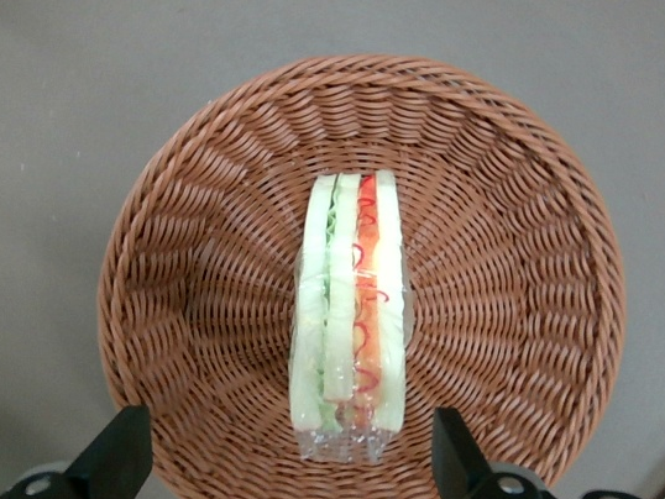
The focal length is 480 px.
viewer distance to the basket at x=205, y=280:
301 millimetres
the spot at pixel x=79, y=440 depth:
319 millimetres
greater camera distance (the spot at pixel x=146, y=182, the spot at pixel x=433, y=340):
the spot at pixel x=433, y=340
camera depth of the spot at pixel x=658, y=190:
320 millimetres
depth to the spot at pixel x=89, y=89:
299 millimetres
